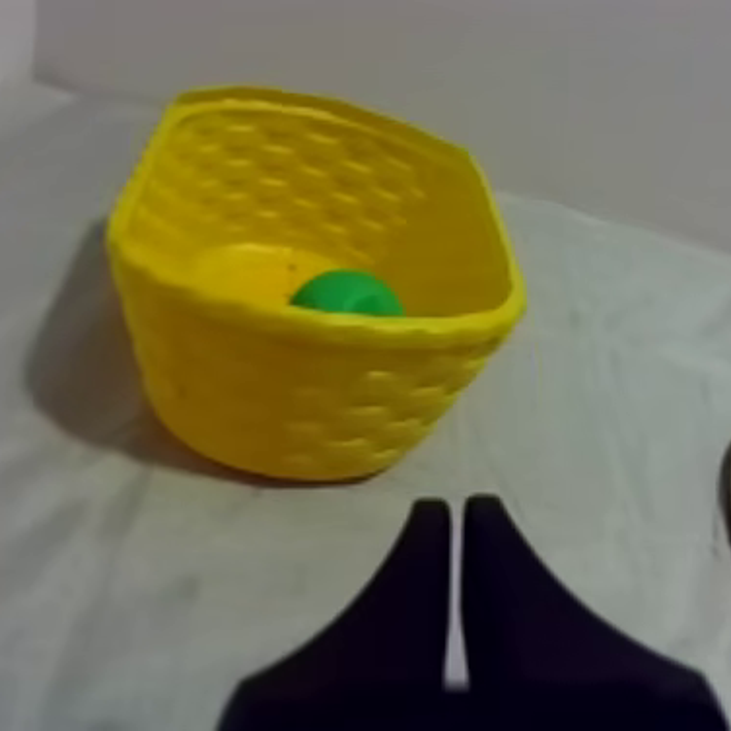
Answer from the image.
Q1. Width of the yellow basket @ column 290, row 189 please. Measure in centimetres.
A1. Around 17.6 centimetres, I'd say.

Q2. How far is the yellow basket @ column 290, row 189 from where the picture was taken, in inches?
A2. Estimated at 19.2 inches.

